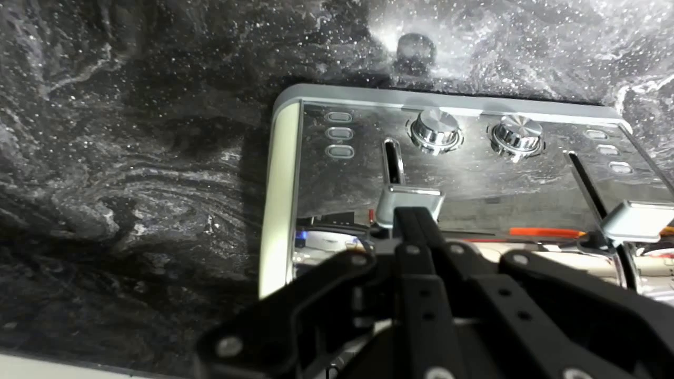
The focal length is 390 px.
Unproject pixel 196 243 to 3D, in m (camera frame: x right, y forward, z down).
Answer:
(-0.150, 0.404, 0.056)

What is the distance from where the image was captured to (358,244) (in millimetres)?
199

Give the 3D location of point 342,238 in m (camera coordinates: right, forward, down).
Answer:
(0.001, 0.201, 0.025)

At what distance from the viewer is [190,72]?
271 mm

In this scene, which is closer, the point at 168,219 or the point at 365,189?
the point at 365,189

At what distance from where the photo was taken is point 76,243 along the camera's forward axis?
1.306 feet

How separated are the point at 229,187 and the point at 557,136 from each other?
0.871 ft

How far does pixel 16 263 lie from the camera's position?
39.5cm

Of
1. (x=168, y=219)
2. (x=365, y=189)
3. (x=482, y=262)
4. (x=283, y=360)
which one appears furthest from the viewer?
(x=168, y=219)

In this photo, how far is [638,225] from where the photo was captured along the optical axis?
8.07 inches

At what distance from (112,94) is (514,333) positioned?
0.301 m

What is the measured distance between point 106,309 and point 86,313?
1.7 centimetres

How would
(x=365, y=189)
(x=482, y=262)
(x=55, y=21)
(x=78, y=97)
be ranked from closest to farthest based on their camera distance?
(x=482, y=262) < (x=365, y=189) < (x=55, y=21) < (x=78, y=97)

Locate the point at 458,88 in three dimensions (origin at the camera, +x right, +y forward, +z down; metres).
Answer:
(0.090, 0.292, -0.077)

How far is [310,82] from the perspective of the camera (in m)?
0.281

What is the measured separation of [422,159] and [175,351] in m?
0.354

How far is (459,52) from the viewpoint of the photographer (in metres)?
0.271

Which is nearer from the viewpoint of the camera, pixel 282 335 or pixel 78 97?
pixel 282 335

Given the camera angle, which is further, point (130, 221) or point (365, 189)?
point (130, 221)

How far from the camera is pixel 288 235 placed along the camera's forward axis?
0.192 meters

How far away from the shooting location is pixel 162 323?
434 millimetres

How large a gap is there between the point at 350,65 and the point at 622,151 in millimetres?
196

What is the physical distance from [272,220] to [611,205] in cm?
19.9
